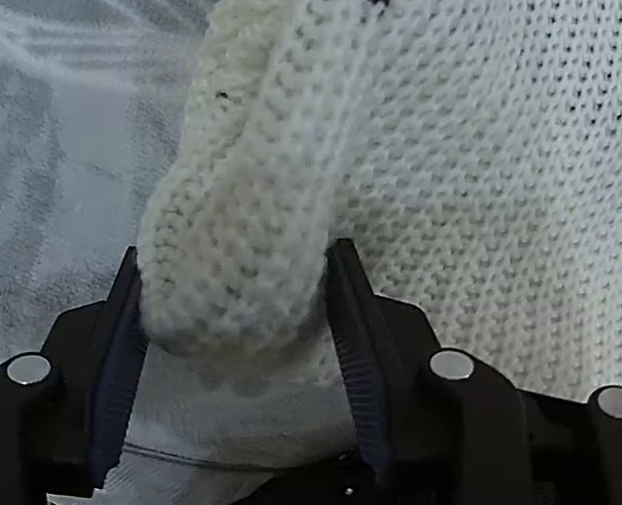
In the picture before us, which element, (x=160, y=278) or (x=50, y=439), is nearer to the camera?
(x=50, y=439)

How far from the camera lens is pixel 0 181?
108 mm

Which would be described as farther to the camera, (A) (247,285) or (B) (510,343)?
(B) (510,343)

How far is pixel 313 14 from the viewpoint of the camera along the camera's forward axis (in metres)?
0.092

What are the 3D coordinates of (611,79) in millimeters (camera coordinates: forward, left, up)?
(129, -79, 39)

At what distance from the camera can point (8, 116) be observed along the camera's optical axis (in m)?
0.108

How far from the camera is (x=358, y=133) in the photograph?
0.107 m

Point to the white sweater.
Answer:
[564, 112]

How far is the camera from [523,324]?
132 millimetres

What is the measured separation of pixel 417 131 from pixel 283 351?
0.053 metres

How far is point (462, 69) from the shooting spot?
0.370ft

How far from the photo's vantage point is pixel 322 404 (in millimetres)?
141

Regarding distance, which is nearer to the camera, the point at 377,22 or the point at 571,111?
the point at 377,22

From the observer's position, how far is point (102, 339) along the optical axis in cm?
8.8

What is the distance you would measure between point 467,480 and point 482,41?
89 millimetres

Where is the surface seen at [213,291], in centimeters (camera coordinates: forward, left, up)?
(10.6, 1.8, -0.8)

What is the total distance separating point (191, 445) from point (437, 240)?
0.078 metres

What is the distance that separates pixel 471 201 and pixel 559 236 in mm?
28
